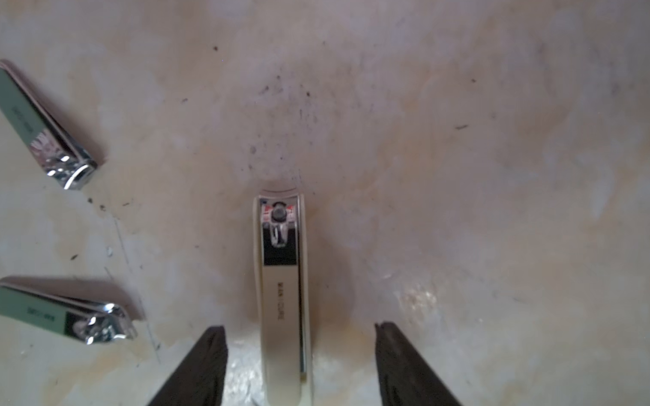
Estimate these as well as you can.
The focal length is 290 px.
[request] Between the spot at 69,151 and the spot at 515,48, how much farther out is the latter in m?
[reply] 0.022
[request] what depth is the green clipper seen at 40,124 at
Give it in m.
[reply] 0.099
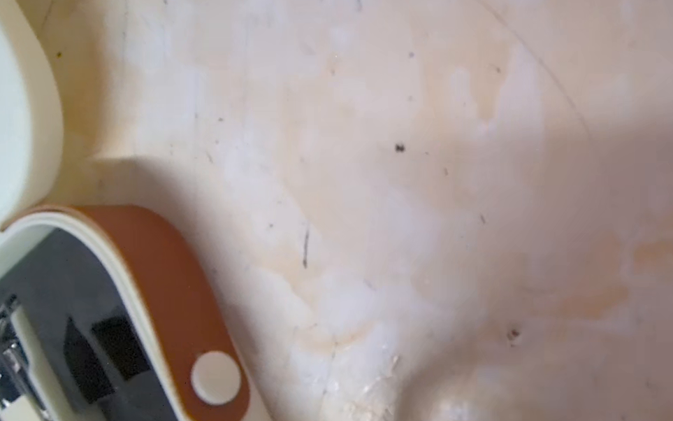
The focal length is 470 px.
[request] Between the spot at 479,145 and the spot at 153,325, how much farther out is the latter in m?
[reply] 0.023
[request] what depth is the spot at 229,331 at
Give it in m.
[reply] 0.132
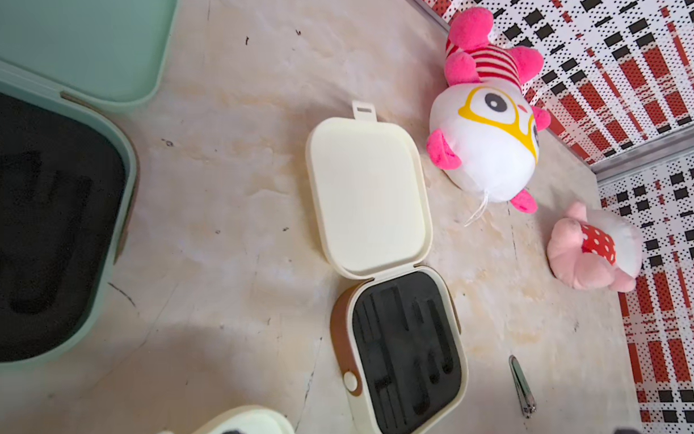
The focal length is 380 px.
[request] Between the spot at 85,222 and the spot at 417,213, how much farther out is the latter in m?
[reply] 0.120
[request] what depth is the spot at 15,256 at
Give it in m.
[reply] 0.176
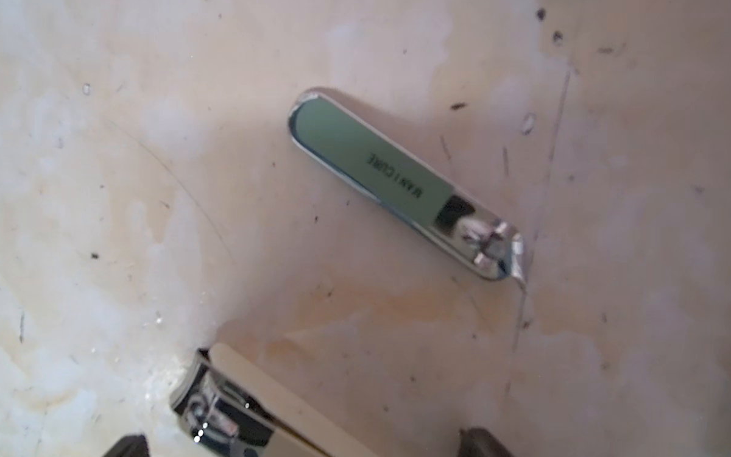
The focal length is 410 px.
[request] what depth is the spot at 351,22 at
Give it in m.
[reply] 0.097
